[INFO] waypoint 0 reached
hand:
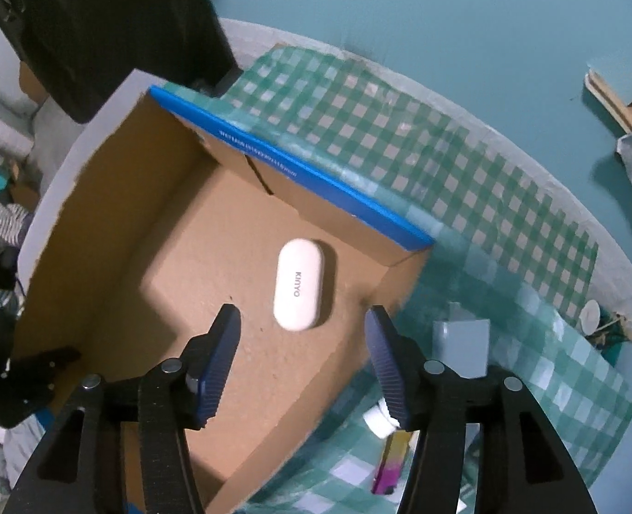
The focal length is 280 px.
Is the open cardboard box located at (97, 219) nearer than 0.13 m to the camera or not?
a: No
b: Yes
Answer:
a
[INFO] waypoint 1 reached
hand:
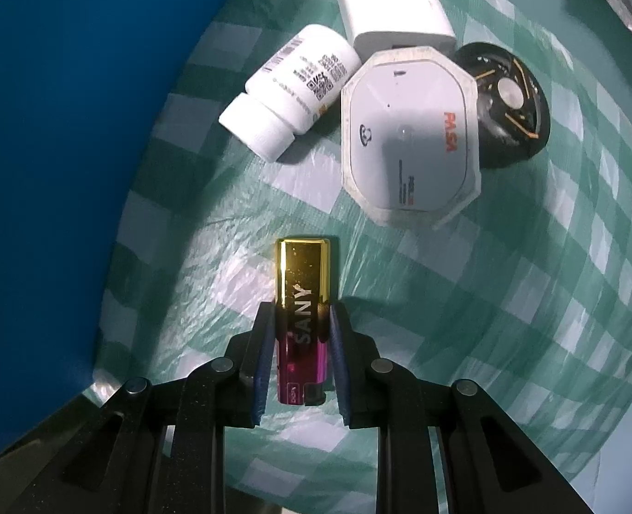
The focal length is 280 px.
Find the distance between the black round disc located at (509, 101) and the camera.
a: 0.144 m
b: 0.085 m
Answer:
b
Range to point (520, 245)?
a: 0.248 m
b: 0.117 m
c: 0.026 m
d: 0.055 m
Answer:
b
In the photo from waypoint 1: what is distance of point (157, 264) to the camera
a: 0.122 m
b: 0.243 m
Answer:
a
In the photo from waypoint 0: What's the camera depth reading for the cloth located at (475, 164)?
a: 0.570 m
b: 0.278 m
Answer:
a
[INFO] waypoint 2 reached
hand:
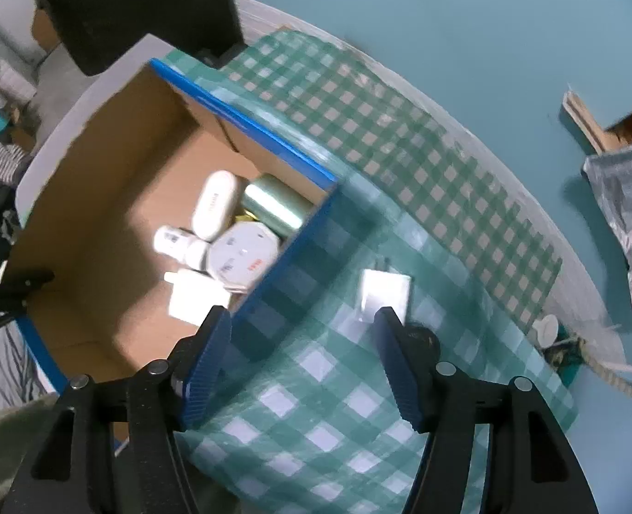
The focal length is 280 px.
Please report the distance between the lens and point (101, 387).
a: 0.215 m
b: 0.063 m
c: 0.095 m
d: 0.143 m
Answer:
b
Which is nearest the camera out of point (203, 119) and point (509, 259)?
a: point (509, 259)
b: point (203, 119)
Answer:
b
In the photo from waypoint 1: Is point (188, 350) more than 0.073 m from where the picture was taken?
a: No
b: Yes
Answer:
b
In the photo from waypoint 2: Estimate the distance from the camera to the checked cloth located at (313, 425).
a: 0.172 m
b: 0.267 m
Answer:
b
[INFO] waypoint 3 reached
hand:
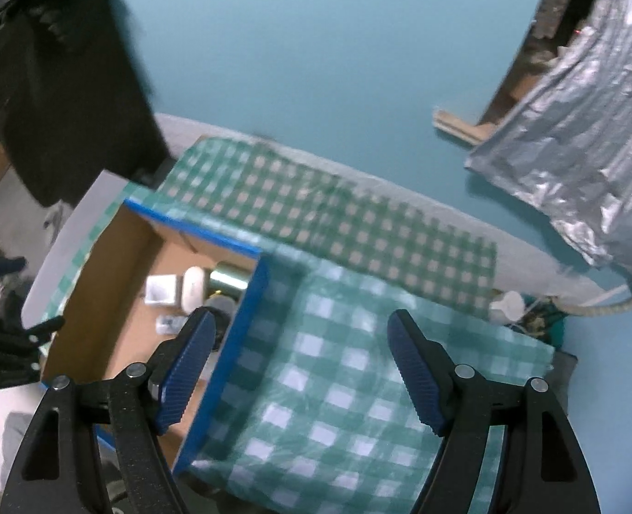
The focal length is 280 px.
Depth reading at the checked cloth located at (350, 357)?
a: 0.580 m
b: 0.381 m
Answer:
b
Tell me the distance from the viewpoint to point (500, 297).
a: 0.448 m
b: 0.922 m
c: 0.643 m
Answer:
b
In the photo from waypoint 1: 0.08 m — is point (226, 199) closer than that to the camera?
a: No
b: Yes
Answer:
a
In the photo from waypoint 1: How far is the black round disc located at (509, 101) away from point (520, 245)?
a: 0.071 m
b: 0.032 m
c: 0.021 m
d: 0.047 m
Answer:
a
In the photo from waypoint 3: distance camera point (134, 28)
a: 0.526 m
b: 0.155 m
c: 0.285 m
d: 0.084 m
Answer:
a
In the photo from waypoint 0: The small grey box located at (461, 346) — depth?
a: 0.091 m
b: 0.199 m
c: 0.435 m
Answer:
b
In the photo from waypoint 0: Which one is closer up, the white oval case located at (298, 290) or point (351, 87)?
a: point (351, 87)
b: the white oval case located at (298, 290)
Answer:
b
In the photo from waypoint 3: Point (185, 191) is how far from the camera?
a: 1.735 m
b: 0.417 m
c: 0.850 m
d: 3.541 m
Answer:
c
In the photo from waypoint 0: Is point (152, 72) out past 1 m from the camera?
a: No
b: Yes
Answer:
a
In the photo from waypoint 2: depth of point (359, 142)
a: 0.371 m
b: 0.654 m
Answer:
b
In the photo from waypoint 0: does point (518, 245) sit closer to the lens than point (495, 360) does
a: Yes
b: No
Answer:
b
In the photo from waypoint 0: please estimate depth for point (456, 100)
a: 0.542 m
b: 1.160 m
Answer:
a
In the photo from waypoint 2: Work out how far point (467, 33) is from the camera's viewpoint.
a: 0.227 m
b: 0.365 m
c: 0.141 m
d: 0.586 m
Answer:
b
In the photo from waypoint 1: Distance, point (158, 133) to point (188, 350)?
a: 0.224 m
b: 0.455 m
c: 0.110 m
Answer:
c
